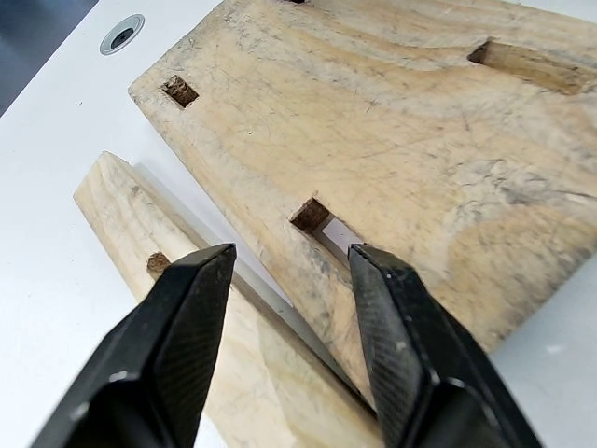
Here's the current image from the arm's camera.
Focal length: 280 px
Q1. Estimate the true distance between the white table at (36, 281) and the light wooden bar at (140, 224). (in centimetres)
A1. I get 10.0 centimetres.

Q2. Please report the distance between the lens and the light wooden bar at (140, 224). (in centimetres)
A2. The light wooden bar at (140, 224) sits about 15.4 centimetres away.

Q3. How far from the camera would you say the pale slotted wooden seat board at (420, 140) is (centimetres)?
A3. The camera is 11.4 centimetres from the pale slotted wooden seat board at (420, 140).

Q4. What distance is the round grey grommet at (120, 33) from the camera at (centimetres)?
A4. Roughly 29.2 centimetres from the viewpoint.

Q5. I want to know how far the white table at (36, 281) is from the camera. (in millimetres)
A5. Estimated at 186 millimetres.

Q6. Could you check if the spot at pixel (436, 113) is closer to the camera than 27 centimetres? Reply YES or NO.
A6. YES

